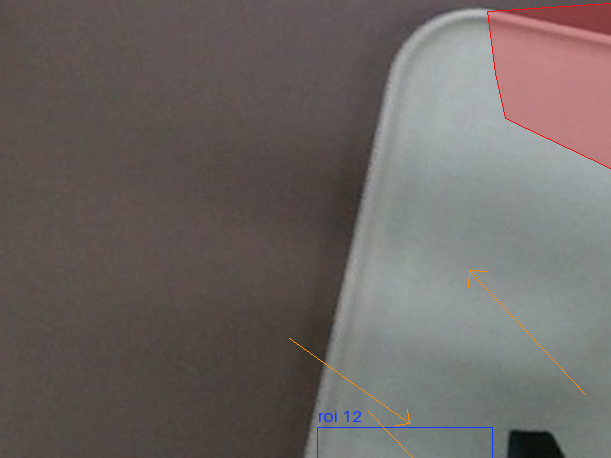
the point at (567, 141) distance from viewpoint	0.360 m
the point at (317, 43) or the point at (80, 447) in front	the point at (317, 43)
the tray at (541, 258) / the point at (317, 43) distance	0.128 m
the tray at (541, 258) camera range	0.373 m
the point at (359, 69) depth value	0.370 m
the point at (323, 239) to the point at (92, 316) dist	0.114 m
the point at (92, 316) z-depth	0.419 m
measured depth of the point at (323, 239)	0.390 m
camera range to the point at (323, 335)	0.401 m
